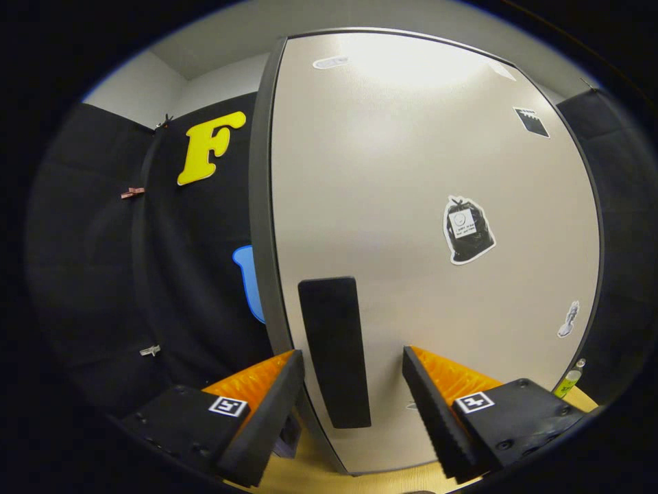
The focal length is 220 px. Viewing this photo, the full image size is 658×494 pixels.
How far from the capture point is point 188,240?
632 millimetres

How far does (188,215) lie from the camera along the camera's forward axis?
63.5 cm

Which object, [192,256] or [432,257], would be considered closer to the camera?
[432,257]

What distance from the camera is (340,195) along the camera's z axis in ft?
0.456

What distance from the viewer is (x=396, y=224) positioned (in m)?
0.137

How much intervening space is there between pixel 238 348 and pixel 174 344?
0.278 meters

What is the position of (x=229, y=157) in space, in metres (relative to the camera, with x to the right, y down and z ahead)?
(-0.333, -0.337, 0.636)

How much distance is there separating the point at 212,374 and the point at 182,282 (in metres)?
0.382

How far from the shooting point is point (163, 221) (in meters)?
0.627

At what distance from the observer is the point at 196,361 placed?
23.37 inches

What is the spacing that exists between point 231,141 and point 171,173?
265 millimetres

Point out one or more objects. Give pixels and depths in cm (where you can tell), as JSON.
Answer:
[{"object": "black rectangular handle", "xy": [334, 351]}, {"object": "beige cabinet door", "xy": [415, 206], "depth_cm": 13.6}]

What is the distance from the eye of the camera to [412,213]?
136mm

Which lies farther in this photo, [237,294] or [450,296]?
[237,294]

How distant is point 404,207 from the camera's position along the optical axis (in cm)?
13.6

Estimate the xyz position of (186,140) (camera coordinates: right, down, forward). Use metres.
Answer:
(-0.555, -0.466, 0.632)

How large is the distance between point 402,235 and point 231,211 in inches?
24.62

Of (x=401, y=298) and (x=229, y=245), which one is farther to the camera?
(x=229, y=245)
